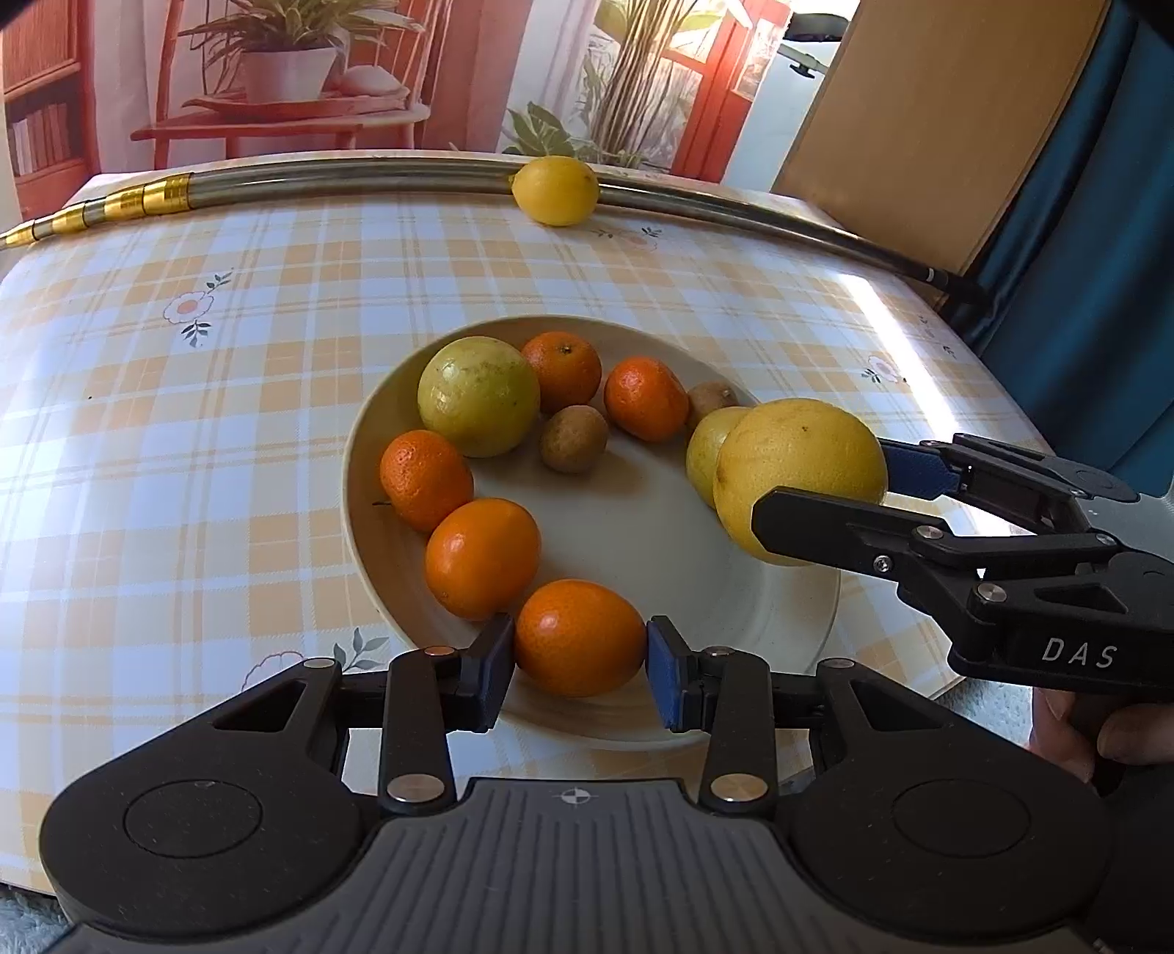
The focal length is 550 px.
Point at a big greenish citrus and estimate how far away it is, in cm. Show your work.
Location: (478, 397)
Edge pixels: (431, 358), (530, 431)
Size in the image = √((530 - 431)² + (431 - 358)²) = 123 px
Actual size ≈ 4.7 cm
Depth = focal length · actual size / size in the image = 550 · 4.7 / 123 = 21.0 cm
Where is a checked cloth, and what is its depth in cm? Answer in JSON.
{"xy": [184, 441], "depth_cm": 19.2}
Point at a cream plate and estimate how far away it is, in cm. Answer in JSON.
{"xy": [356, 478], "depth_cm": 17.4}
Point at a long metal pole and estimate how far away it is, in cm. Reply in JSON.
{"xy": [331, 177], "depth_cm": 32.6}
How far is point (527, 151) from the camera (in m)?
0.730
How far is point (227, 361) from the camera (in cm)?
22.5
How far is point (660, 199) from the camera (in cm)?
42.4
